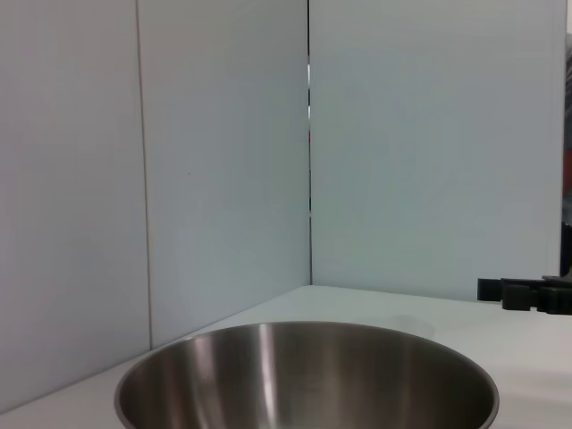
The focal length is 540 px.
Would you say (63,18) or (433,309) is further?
(433,309)

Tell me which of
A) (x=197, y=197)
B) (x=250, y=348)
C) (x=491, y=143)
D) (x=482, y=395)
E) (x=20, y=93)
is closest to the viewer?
(x=482, y=395)

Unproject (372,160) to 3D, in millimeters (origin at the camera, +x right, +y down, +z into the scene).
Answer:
(153, -94, 902)

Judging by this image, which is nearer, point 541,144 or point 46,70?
point 46,70

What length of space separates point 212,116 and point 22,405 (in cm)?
40.6

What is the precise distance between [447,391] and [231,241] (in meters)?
0.464

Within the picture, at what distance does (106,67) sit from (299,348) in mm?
360

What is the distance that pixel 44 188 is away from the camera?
1.693ft

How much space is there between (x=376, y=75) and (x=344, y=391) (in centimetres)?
61.1

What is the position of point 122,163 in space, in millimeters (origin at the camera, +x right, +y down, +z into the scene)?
(-171, -59, 597)

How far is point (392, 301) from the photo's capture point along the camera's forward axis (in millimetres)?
844

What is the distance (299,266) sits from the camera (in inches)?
37.34

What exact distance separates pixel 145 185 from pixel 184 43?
0.616ft

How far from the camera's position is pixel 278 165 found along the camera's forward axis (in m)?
0.874

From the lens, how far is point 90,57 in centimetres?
55.5

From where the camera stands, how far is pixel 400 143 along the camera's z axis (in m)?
0.873

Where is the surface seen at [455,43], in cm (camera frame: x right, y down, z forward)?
(26.0, -25.8, 81.4)

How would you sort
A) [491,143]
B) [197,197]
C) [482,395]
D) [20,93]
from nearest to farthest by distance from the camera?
[482,395] → [20,93] → [197,197] → [491,143]

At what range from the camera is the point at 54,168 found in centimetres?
52.5

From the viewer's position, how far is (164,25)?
2.117 feet

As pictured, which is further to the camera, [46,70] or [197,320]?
[197,320]

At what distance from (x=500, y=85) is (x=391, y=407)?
0.571 m

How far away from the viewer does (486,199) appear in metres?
0.814
